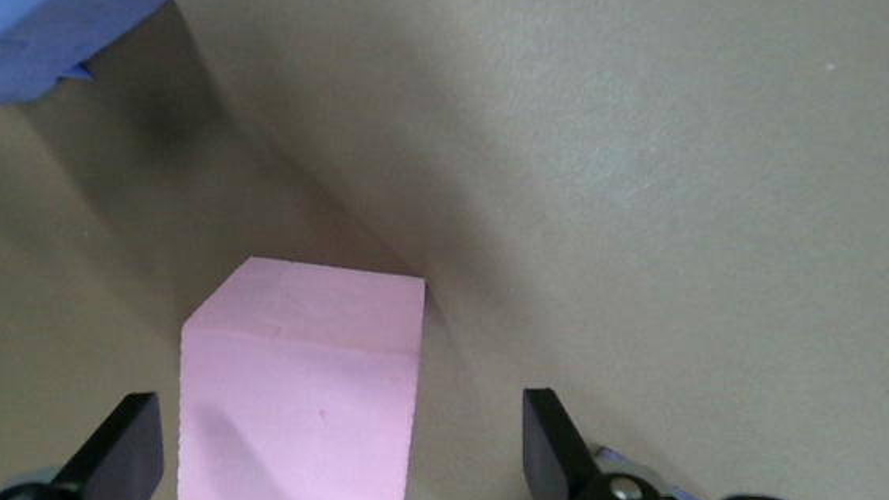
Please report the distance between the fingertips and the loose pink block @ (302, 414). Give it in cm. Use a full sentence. The distance separating the loose pink block @ (302, 414) from the fingertips is 1.2 cm.
